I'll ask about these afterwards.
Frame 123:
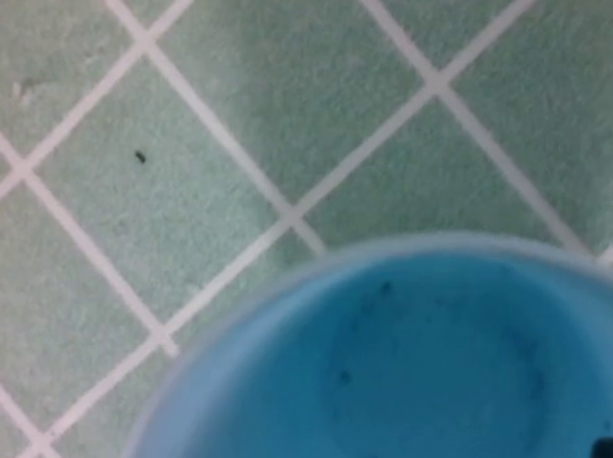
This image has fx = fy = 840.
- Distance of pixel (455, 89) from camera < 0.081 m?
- nope
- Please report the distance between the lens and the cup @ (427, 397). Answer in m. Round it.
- 0.17 m
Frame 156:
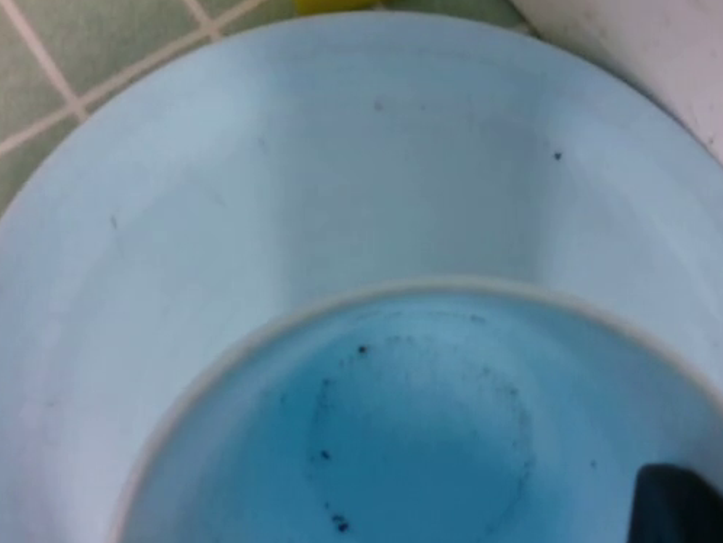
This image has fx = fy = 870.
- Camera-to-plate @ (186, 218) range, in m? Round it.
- 0.22 m
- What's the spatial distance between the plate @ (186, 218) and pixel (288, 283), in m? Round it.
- 0.03 m
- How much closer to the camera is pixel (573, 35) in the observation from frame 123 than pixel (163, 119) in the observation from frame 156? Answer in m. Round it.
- 0.03 m
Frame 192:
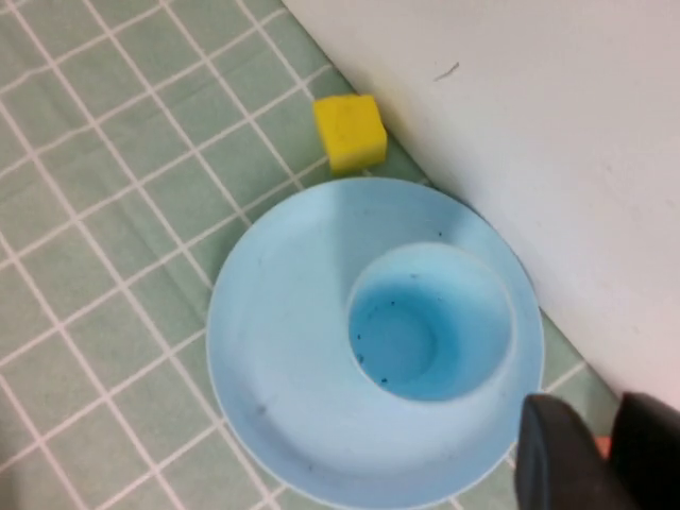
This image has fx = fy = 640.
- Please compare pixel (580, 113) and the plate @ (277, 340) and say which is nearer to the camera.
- pixel (580, 113)
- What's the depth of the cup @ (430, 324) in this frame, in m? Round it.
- 0.38 m
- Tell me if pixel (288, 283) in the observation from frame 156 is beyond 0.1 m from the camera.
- yep
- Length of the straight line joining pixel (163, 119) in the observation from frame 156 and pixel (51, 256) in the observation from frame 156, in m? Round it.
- 0.04 m
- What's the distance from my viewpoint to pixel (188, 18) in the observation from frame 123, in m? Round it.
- 0.20 m
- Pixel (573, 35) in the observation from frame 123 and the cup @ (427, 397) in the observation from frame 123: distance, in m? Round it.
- 0.09 m
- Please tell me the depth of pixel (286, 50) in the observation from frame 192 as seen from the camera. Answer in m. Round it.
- 0.44 m
